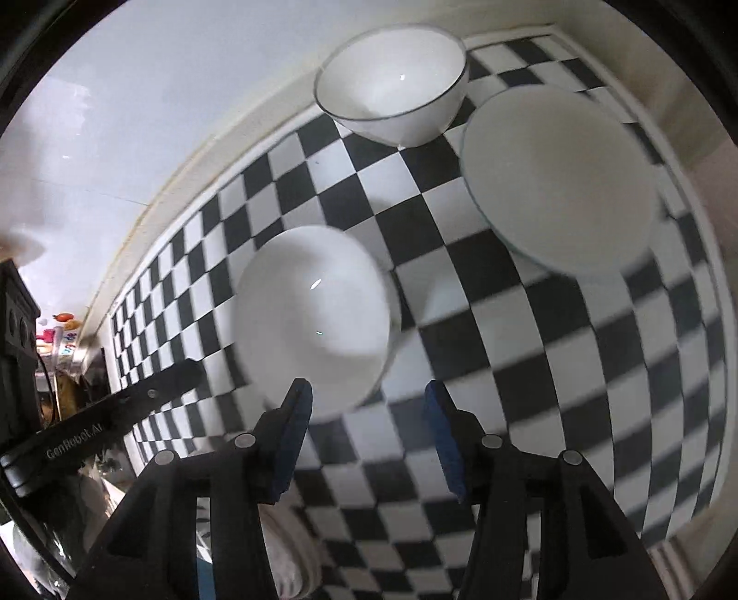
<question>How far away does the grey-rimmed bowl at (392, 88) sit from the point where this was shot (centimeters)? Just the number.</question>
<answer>19.8</answer>
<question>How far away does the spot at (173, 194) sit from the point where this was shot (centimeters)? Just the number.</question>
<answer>25.6</answer>
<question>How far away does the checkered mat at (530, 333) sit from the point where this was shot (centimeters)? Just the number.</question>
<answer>16.4</answer>
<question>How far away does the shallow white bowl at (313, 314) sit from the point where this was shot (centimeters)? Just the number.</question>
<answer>22.2</answer>
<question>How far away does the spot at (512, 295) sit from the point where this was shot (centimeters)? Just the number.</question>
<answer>16.9</answer>
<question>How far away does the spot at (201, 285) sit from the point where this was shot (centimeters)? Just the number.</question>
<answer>28.0</answer>
